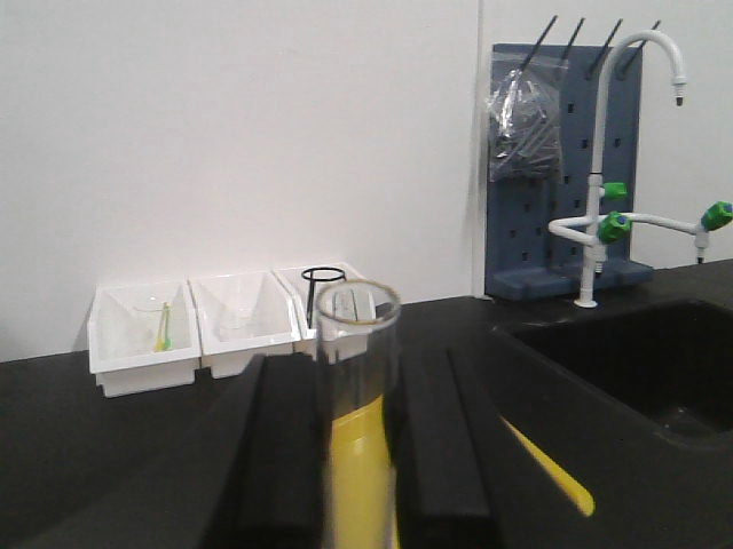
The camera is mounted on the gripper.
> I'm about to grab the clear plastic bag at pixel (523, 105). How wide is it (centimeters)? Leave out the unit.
14.9
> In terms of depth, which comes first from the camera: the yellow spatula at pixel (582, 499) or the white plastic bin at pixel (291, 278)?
yellow spatula
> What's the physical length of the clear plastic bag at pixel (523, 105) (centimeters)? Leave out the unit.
23.4
